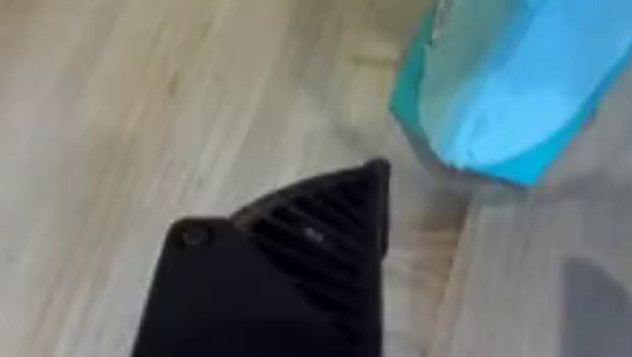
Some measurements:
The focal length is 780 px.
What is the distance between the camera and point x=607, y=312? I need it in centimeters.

33.3 cm

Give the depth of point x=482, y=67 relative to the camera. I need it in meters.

0.291 m

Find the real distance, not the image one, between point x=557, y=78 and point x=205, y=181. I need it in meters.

0.160 m

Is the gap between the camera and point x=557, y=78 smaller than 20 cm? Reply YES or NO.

NO

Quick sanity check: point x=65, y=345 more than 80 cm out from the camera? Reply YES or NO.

NO

